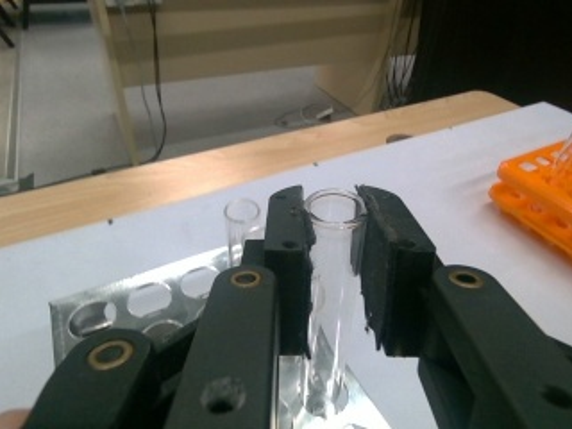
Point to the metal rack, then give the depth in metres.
(x=118, y=310), 0.165 m

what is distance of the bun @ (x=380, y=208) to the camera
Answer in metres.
I don't see the bun anywhere in the frame.

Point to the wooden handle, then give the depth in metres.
I can't tell, because I don't see any wooden handle.

